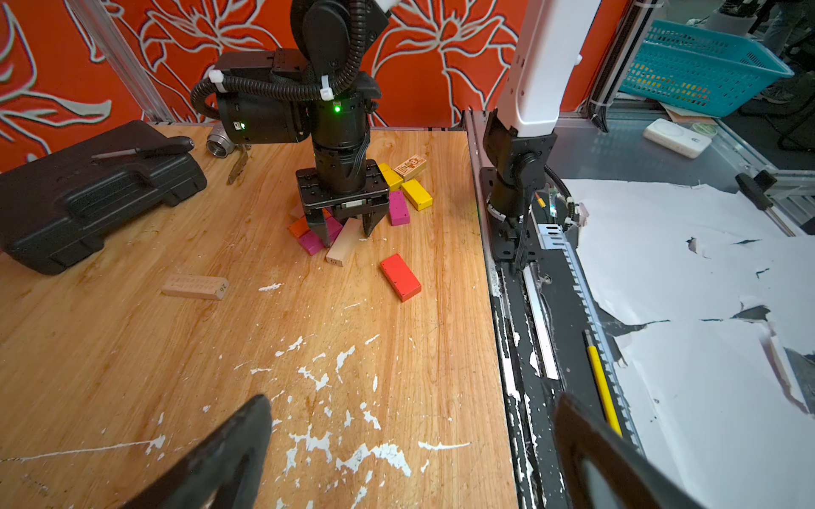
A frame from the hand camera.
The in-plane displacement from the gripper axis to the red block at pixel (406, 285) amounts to 8 millimeters to the left and 123 millimeters down.
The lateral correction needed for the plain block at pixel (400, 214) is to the left.
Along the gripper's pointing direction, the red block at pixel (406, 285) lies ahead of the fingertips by 249 millimeters.
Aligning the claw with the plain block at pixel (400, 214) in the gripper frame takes 19 millimeters to the left and 75 millimeters down.
